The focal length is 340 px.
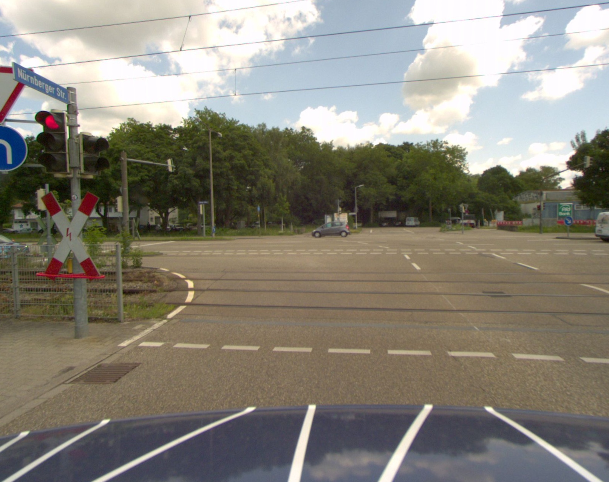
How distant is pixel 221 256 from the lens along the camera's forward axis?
59.3ft

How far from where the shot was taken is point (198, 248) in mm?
23236

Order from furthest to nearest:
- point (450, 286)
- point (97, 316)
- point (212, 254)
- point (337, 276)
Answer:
point (212, 254), point (337, 276), point (450, 286), point (97, 316)

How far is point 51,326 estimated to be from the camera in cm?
587

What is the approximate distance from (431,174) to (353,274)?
57.7 m

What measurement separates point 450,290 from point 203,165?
35.9 meters

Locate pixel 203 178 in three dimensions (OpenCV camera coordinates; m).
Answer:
(-12.17, -7.53, 41.56)

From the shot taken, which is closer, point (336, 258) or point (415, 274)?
point (415, 274)

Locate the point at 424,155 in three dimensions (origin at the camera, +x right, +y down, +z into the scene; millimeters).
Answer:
(23798, -16835, 67229)

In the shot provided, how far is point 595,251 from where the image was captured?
14645mm

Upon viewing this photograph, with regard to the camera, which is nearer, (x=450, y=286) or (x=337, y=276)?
(x=450, y=286)

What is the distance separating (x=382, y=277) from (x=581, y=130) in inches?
1544

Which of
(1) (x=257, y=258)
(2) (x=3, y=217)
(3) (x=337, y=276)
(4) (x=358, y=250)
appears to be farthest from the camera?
(2) (x=3, y=217)

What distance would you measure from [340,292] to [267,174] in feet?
135

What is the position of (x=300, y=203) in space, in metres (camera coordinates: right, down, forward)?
(-0.59, -6.57, 59.79)

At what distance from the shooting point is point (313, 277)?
1082 centimetres

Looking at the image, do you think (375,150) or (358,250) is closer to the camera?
(358,250)

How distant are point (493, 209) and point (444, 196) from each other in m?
15.9

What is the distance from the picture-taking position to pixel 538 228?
3600 centimetres

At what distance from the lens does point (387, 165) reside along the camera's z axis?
69.7 metres

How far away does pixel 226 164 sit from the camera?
41815 millimetres

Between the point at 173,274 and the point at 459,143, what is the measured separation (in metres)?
69.3

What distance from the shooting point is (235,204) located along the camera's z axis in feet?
145
